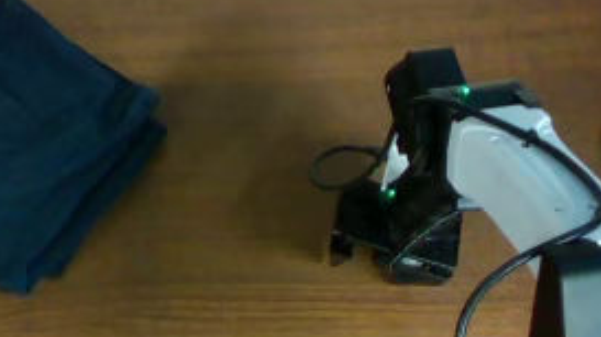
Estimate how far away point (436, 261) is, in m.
0.867
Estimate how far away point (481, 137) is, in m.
0.668
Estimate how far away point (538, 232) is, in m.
0.596
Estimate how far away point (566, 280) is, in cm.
52.3
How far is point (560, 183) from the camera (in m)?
0.601
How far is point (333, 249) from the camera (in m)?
0.881
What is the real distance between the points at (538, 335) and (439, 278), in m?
0.326
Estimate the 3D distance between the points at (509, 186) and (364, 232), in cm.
23.6
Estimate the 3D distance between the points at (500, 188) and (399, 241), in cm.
20.8
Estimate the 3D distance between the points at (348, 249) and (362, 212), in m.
0.036
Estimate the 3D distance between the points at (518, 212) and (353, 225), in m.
0.247
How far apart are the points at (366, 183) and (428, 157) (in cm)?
15.5
